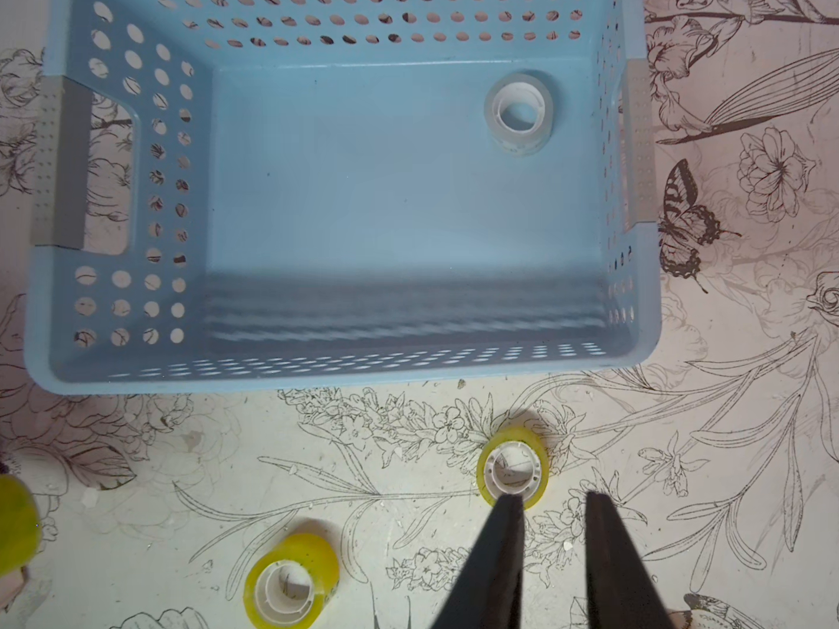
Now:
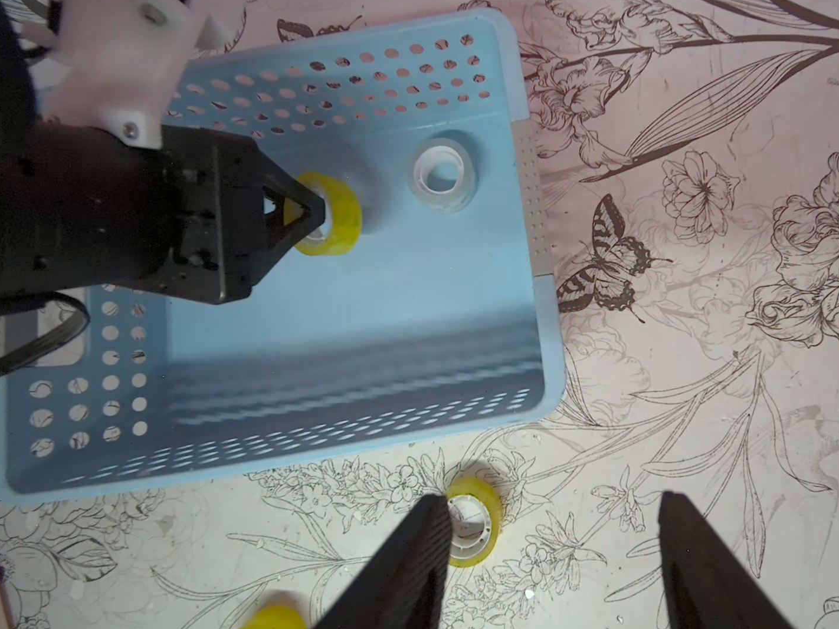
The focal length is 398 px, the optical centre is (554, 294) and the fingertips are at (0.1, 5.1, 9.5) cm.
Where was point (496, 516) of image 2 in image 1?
[544, 466]
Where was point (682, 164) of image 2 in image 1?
[761, 140]
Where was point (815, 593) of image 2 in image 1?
out of view
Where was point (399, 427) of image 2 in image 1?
[452, 362]
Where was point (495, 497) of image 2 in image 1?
[543, 448]
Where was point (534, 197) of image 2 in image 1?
[645, 140]
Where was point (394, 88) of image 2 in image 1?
[486, 11]
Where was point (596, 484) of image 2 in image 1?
[643, 446]
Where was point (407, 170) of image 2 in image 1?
[484, 103]
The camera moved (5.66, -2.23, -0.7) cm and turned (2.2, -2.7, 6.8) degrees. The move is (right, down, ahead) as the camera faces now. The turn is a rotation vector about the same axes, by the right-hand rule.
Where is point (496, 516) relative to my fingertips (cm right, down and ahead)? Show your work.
In image 1: (544, 466)
Lens distortion: small
Corrected for the turn = (544, 466) rotated by (-2.2, 2.7, -6.8) degrees = (584, 483)
Parallax in x = 584 − 496 = 88 px
Pixels from centre = 584 − 554 = 30 px
Depth = (focal length × move right − pixels from centre × move ahead) / parallax = (398 × 5.66 − 30 × (-0.7)) / 88 = (2252.68 − (-21)) / 88 = 2273.68 / 88 = 25.8 cm
Right of the camera ≈ -3.8 cm
Down from the camera ≈ 13.5 cm
From the fingertips = (right, down, depth) − fingertips = (-3.8, 13.5, 25.8) − (0.1, 5.1, 9.5) = (-3.9, 8.4, 16.3) cm
Between the fingers? no
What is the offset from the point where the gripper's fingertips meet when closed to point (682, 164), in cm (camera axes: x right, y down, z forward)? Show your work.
In image 1: (761, 140)
Lens distortion: small
Corrected for the turn = (761, 140) rotated by (-2.2, 2.7, -6.8) degrees = (763, 129)
Parallax in x = 763 − 682 = 81 px
Pixels from centre = 763 − 554 = 209 px
Depth = (focal length × move right − pixels from centre × move ahead) / parallax = (398 × 5.66 − 209 × (-0.7)) / 81 = (2252.68 − (-146.3)) / 81 = 2398.98 / 81 = 29.6 cm
Right of the camera ≈ 9.6 cm
Down from the camera ≈ -9.0 cm
From the fingertips = (right, down, depth) − fingertips = (9.6, -9.0, 29.6) − (0.1, 5.1, 9.5) = (9.5, -14.1, 20.1) cm
Between the fingers? no
